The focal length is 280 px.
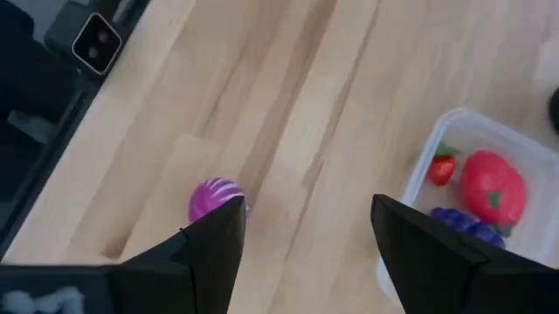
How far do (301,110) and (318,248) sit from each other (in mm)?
135

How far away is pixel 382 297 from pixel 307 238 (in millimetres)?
87

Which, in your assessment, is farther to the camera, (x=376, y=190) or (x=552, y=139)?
(x=552, y=139)

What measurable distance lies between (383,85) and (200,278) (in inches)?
11.33

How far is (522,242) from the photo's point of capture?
0.28 metres

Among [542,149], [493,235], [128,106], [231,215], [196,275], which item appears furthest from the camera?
[542,149]

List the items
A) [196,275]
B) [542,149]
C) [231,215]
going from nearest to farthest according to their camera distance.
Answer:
[196,275], [231,215], [542,149]

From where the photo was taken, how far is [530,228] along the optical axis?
27.9cm

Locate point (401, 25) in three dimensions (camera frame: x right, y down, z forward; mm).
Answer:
(136, -149, 314)

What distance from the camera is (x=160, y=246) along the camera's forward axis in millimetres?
66

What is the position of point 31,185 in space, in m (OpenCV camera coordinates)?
(-0.228, 0.025, 0.256)

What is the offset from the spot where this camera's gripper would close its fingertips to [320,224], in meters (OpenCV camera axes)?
(0.028, 0.044, 0.157)

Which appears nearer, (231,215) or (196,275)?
(196,275)

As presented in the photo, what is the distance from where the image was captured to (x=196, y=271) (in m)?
0.06

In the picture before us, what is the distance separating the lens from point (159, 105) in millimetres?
277

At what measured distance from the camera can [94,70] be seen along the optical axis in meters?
0.26

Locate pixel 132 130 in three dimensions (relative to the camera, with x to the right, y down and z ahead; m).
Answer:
(-0.142, -0.027, 0.271)

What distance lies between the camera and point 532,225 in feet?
0.92

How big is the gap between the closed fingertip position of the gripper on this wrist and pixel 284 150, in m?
0.17

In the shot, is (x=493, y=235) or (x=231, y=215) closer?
(x=231, y=215)

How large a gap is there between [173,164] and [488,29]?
14.90 inches

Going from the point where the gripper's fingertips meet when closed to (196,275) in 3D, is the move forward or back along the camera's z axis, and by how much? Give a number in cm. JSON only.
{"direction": "back", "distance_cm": 4.8}

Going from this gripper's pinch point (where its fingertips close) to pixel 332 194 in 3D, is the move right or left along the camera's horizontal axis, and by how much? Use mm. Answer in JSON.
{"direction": "right", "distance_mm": 40}

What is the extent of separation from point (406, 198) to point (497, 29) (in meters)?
0.23

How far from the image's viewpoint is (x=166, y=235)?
0.26 meters

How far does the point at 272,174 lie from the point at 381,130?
0.12 meters

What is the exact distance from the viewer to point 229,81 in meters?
0.29
